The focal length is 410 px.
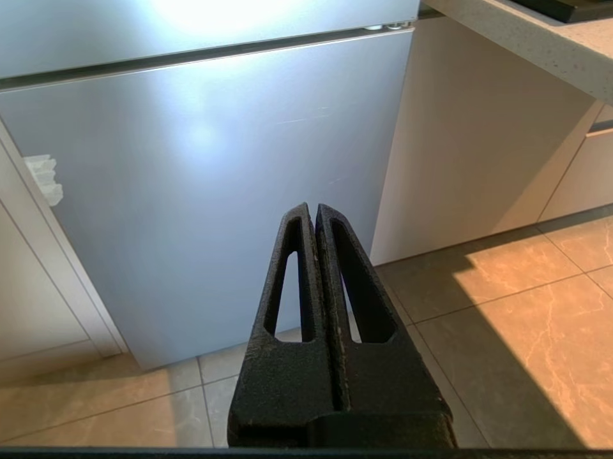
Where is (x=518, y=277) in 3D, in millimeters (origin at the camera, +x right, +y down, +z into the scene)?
(660, 151, 1338)

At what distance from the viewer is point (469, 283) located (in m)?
1.315

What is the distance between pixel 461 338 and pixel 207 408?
0.715 metres

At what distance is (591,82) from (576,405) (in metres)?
0.912

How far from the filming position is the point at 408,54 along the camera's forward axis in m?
0.689

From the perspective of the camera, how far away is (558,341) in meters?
1.195

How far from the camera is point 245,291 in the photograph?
970 millimetres

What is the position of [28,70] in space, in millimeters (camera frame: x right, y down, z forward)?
(-359, -205, 508)

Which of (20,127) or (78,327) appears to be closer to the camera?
(20,127)

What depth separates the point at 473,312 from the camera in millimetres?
1243

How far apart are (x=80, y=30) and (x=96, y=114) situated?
0.114 meters

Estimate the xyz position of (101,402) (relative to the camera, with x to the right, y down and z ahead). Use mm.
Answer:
(-520, 440, 1012)

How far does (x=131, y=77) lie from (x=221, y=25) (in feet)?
0.468

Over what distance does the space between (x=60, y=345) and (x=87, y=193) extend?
563 mm

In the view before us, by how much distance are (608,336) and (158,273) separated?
1.231 meters

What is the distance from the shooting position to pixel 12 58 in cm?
49.3

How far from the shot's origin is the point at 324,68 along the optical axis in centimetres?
65.2

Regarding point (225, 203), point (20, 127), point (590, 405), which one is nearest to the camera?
point (20, 127)

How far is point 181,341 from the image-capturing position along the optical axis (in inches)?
40.41

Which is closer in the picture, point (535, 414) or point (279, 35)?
point (279, 35)

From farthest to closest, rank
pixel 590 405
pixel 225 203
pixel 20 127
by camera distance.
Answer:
pixel 590 405 → pixel 225 203 → pixel 20 127

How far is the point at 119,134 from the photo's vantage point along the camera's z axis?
0.604 meters

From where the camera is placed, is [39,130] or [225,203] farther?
[225,203]
